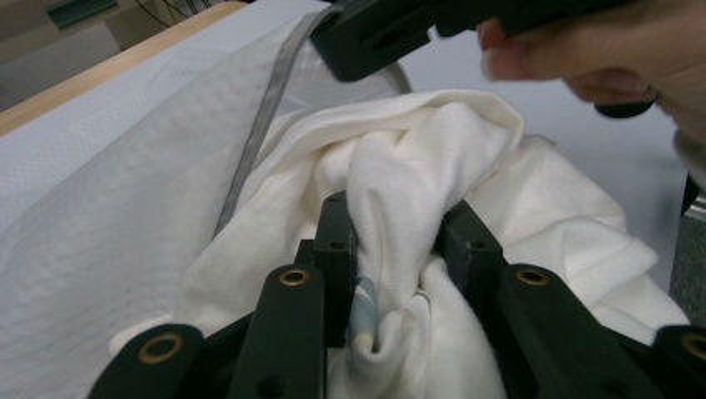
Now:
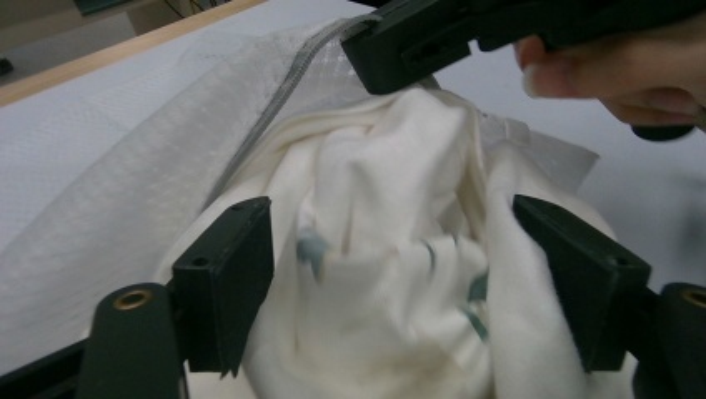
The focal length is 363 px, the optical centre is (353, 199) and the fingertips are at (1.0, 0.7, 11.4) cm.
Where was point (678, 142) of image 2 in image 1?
[638, 118]
